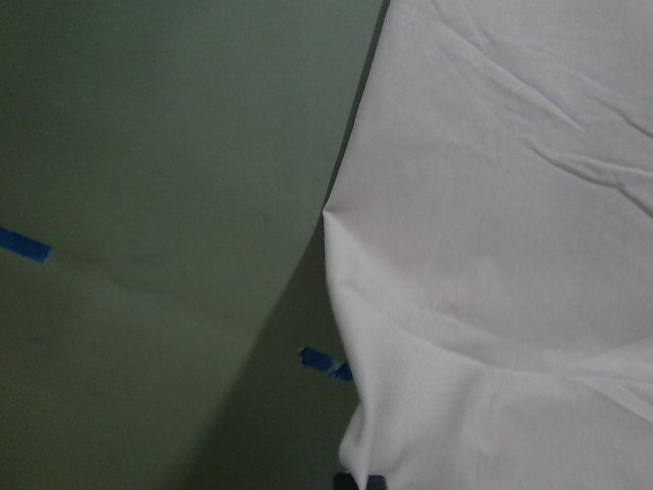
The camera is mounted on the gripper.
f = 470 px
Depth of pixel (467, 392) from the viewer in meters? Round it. 0.26 meters
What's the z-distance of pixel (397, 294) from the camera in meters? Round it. 0.27 meters
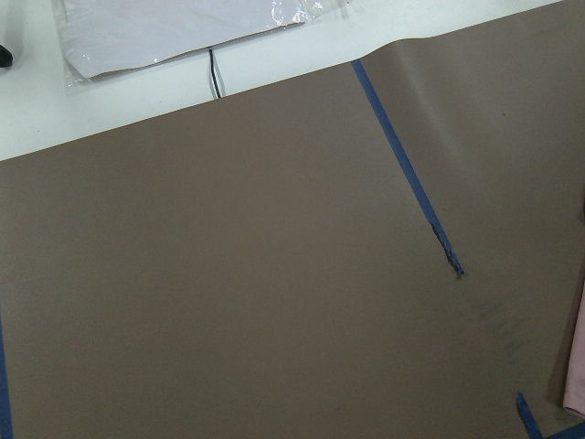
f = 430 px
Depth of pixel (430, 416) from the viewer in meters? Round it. 0.35 meters
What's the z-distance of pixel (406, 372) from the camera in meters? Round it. 0.36 meters
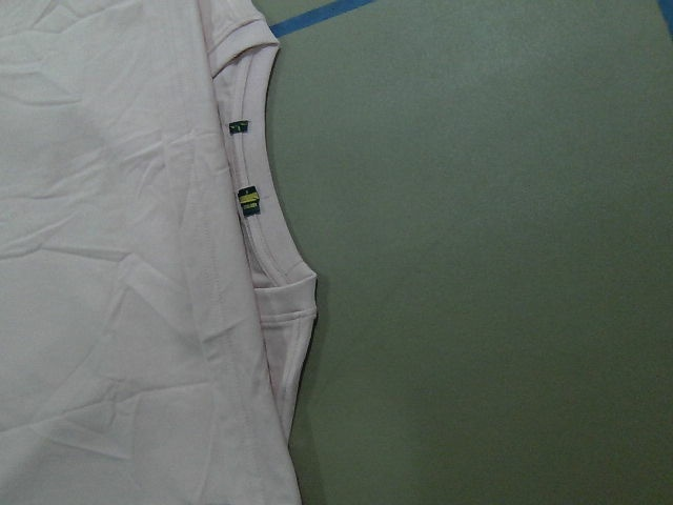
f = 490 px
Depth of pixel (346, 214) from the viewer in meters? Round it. 0.29 meters
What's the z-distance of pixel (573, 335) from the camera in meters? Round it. 0.25 meters
